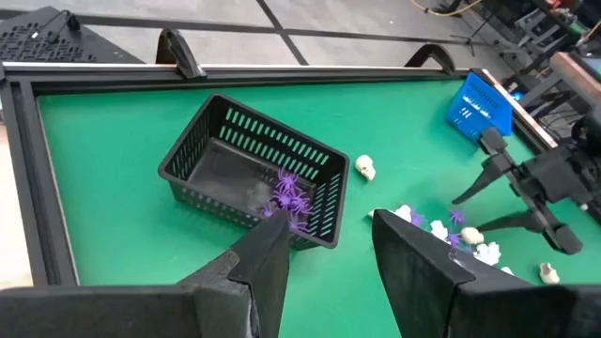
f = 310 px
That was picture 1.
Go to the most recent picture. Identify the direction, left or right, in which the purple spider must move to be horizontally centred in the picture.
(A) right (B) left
B

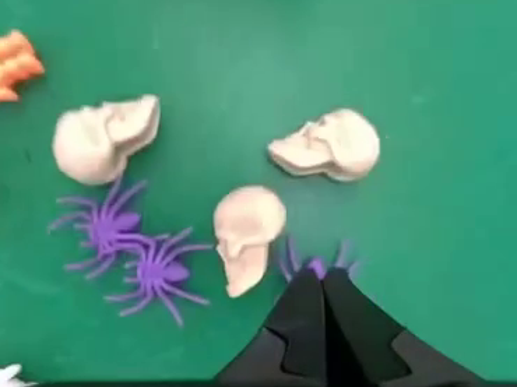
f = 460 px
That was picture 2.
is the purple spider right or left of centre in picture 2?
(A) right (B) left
B

